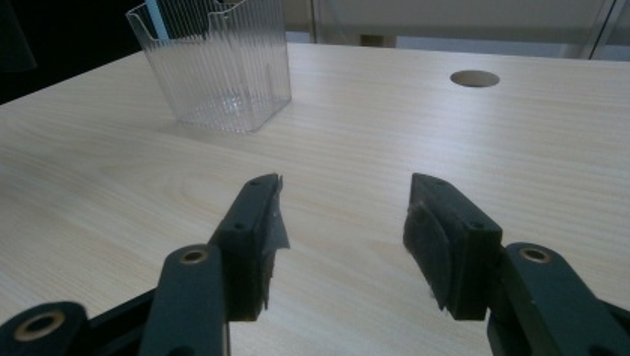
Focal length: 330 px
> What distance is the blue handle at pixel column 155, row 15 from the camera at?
~0.293 metres
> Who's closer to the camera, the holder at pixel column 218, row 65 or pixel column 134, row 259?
Pixel column 134, row 259
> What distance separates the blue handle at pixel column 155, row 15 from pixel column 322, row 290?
~0.281 metres
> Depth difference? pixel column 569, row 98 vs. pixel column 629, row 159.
~0.076 metres
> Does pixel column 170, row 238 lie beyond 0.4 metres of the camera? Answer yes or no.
No
